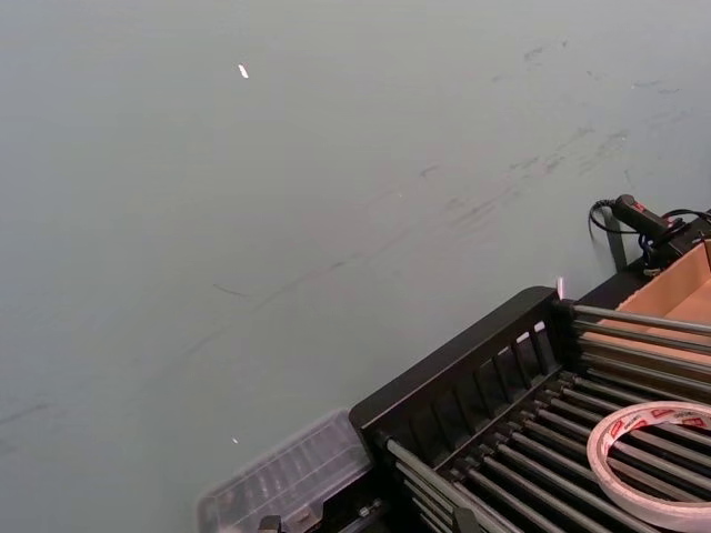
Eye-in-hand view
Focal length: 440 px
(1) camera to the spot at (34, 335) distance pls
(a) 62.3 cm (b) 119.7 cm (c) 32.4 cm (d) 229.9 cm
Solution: c
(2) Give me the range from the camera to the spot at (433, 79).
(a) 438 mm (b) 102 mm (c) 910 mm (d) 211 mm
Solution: a
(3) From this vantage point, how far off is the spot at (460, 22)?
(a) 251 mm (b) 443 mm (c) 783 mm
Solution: b
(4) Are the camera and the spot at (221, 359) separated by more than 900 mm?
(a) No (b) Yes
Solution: a
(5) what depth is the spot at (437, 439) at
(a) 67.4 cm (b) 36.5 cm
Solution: b
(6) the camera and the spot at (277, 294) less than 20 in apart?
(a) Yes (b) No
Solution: a
